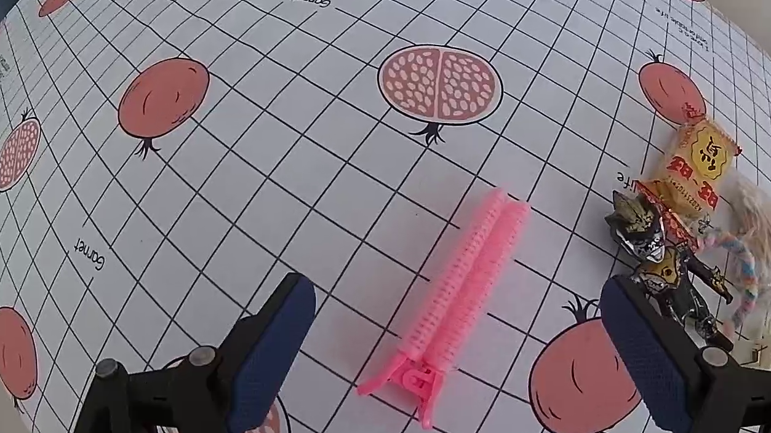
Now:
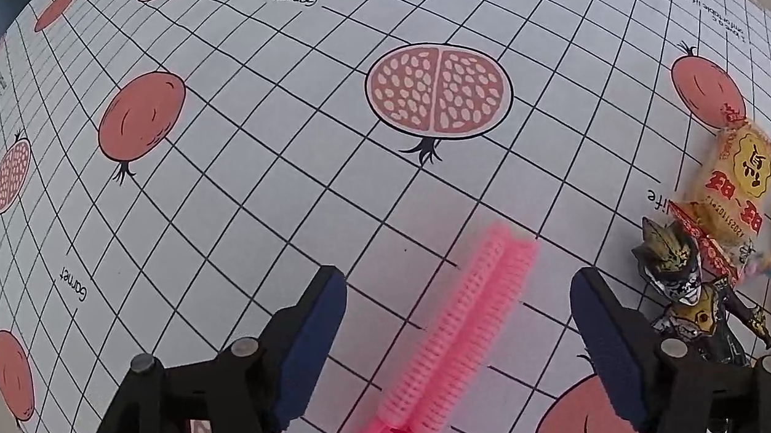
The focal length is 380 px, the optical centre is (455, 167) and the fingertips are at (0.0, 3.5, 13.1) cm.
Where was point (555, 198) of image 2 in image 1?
[539, 176]
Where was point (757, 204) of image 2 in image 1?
[713, 185]
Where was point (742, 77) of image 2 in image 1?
[703, 81]
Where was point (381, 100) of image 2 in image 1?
[392, 91]
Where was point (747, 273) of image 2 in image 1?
[707, 244]
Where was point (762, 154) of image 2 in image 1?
[718, 144]
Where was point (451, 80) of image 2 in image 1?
[451, 77]
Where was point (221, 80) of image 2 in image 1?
[244, 68]
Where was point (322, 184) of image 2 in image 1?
[342, 159]
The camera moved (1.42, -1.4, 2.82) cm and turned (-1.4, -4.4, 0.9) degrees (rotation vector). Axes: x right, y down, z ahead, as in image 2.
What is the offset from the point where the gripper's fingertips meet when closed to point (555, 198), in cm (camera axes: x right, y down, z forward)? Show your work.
Same point in image 1: (539, 176)
Lens distortion: small
With the camera's turn undone = (539, 176) rotated by (1.4, 4.4, -0.9) degrees = (570, 165)
Parallax in y = 165 − 198 = -33 px
Pixels from centre = 165 − 167 = -2 px
Depth = (focal length × move down − pixels from centre × move ahead) / parallax = (380 × (-1.4) − (-2) × 2.82) / (-33) = (-532 − (-5.64)) / (-33) = -526.36 / (-33) = 16.0 cm
Right of the camera ≈ 4.3 cm
Down from the camera ≈ 1.4 cm
From the fingertips = (right, down, depth) − fingertips = (4.3, 1.4, 16.0) − (0.0, 3.5, 13.1) = (4.3, -2.1, 2.9) cm
Is that point where the fingertips would close? no
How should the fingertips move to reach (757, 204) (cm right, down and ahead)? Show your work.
Same point in image 1: (713, 185)
Lens distortion: too large to triangulate
Estimated depth ≈ 13.9 cm
Right of the camera ≈ 14.5 cm
Down from the camera ≈ 1.8 cm
From the fingertips = (right, down, depth) − fingertips = (14.5, 1.8, 13.9) − (0.0, 3.5, 13.1) = (14.5, -1.7, 0.8) cm
Is that point where the fingertips would close? no
